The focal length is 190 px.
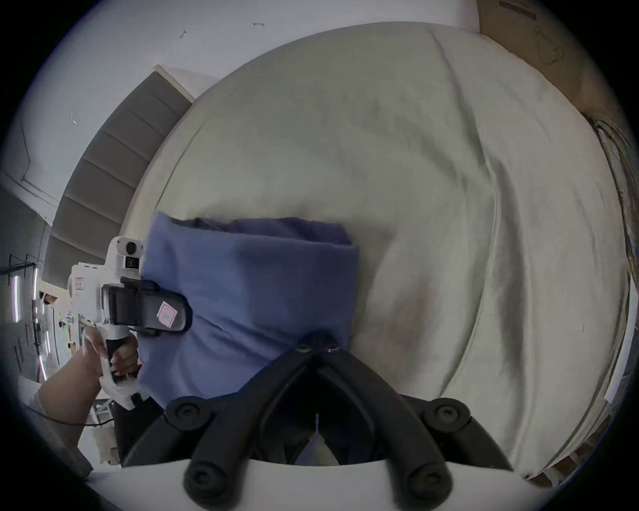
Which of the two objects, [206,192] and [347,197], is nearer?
[347,197]

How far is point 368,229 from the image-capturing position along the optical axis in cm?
11.4

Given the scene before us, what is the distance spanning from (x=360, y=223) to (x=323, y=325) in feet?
0.216

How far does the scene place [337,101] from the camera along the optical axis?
0.164 metres

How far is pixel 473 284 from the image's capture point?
0.082 m

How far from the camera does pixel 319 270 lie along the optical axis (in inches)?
4.17

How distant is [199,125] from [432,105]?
0.494 meters

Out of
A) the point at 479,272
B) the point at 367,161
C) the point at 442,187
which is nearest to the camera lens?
the point at 479,272

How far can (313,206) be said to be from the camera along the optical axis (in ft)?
0.439

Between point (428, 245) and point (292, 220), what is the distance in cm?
9.0

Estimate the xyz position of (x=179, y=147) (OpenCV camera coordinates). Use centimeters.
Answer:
(-35.9, -27.8, 34.3)

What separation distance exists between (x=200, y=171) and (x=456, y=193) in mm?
308

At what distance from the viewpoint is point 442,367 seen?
76 millimetres

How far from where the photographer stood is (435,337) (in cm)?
8.3

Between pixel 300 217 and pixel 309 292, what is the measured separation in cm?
5.8

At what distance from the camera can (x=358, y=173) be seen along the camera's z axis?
0.128m

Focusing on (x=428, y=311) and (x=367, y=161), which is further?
(x=367, y=161)

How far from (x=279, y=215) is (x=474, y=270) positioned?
0.456 feet

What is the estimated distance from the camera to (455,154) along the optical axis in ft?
0.342

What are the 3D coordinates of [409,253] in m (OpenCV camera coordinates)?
(0.052, -0.001, 0.101)

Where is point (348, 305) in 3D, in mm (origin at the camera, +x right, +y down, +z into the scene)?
(16, 28, 104)

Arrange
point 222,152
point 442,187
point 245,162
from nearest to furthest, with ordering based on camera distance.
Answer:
point 442,187, point 245,162, point 222,152
